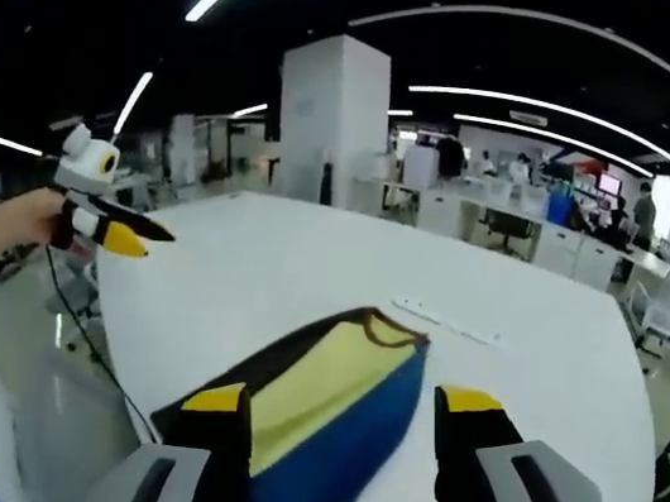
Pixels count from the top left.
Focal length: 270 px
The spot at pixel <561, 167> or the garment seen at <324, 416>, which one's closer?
The garment seen at <324, 416>.

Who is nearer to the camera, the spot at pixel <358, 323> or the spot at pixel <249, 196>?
The spot at pixel <358, 323>.

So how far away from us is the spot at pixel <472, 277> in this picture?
About 74 centimeters.

